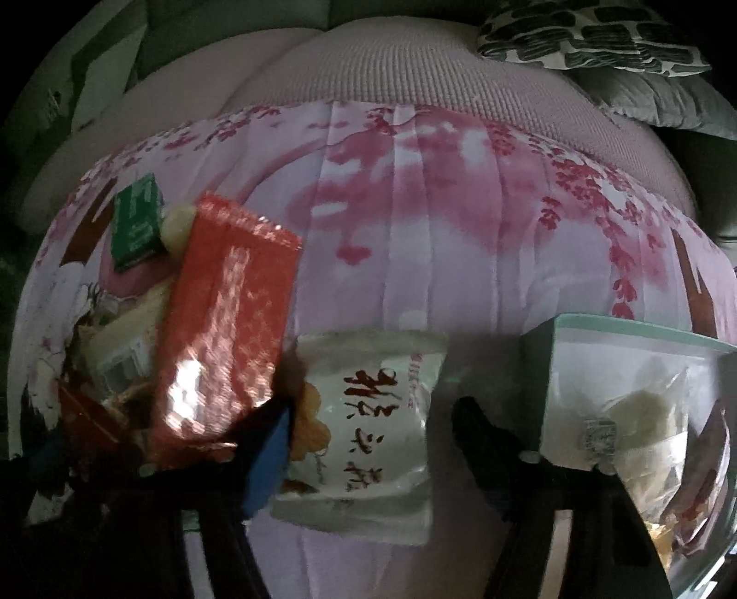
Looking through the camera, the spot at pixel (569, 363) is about 112 millimetres away.
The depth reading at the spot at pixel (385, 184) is 152 millimetres.
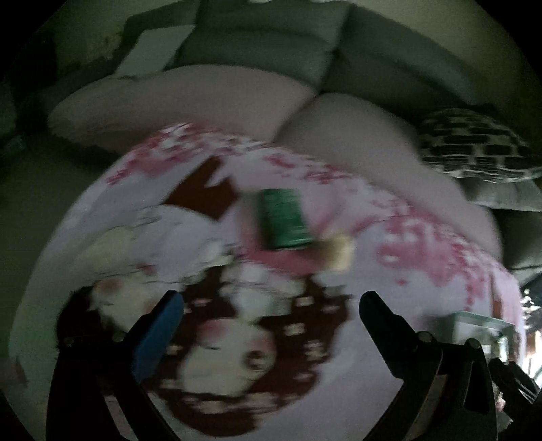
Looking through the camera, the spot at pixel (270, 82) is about 574 millimetres away.
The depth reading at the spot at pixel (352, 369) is 162 millimetres.
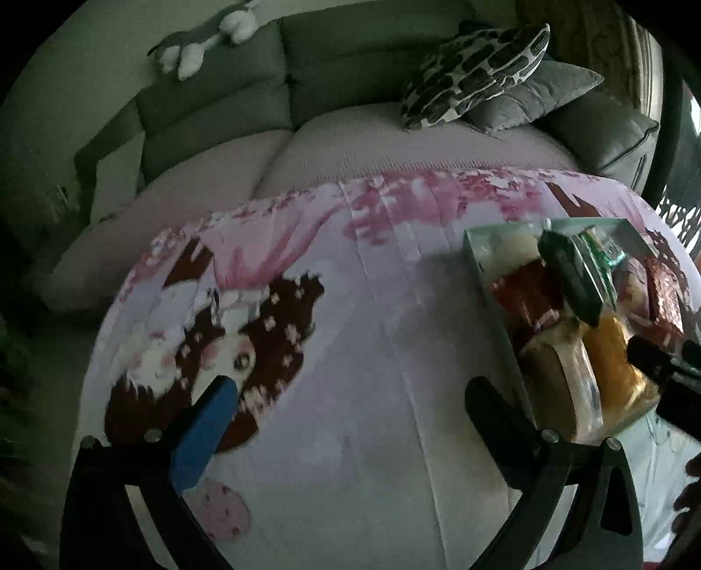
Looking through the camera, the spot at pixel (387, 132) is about 481 millimetres away.
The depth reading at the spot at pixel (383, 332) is 231 millimetres.
